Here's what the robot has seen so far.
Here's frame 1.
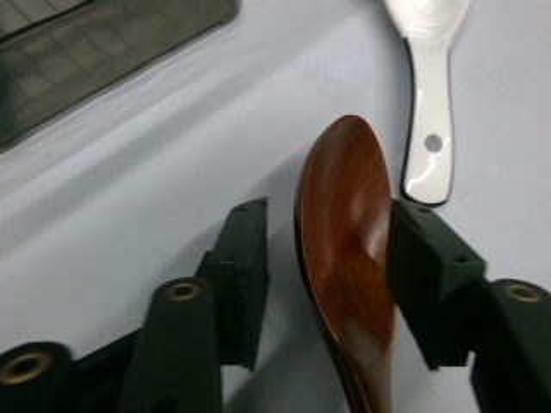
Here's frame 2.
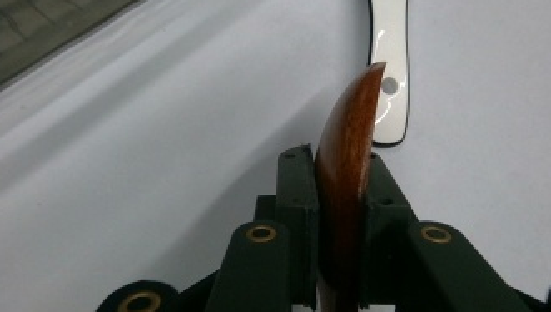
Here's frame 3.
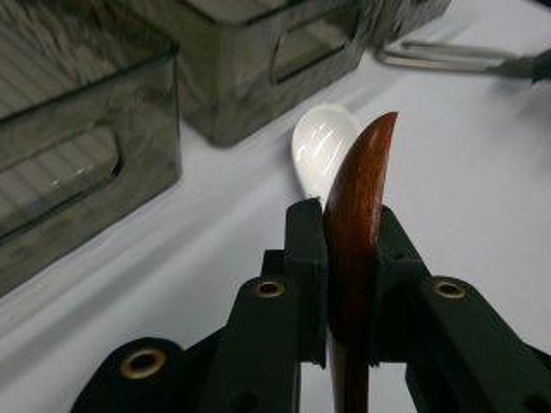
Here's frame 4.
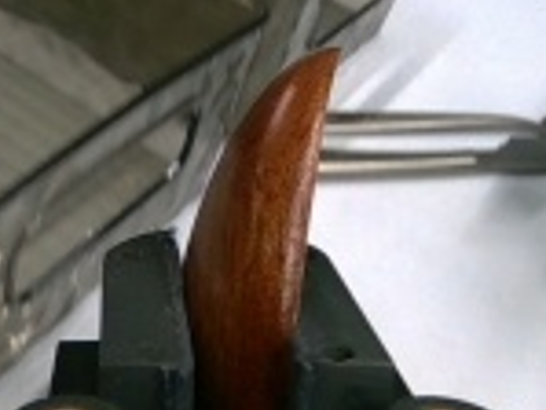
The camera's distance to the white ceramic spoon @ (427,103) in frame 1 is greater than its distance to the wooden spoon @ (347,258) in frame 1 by 39 mm.
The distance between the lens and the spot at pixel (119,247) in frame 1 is 111 mm.
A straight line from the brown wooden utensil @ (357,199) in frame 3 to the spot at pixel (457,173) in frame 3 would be 192 mm long.
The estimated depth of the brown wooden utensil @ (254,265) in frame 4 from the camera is 84 mm.
